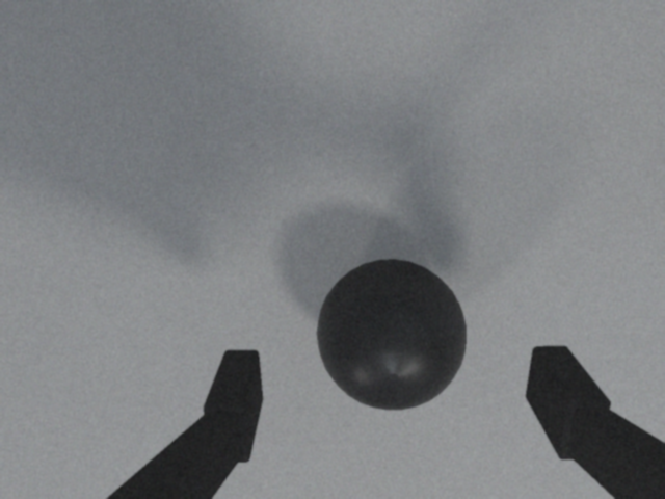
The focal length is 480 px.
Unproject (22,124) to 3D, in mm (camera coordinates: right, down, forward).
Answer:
(-89, -36, 137)

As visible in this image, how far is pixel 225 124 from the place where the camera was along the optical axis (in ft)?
0.437

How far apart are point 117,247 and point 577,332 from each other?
144 mm

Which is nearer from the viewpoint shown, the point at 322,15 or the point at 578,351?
the point at 322,15

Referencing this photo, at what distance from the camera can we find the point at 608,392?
0.508ft

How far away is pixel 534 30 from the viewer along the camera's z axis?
0.120 meters

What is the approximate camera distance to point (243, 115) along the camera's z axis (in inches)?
5.20

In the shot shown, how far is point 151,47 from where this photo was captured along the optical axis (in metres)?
0.127

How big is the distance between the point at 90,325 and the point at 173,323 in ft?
0.093

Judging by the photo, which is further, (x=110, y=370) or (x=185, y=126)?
(x=110, y=370)

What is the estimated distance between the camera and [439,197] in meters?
0.136

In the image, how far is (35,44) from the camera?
12.9 cm

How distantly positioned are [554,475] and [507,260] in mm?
84

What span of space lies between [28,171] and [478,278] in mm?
137

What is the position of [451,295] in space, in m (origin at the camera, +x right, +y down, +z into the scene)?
(0.030, 0.012, 0.122)

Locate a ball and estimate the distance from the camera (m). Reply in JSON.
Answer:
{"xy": [392, 334], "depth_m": 0.110}

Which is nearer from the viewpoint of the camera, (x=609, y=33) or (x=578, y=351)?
(x=609, y=33)

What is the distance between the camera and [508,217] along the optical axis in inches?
5.39
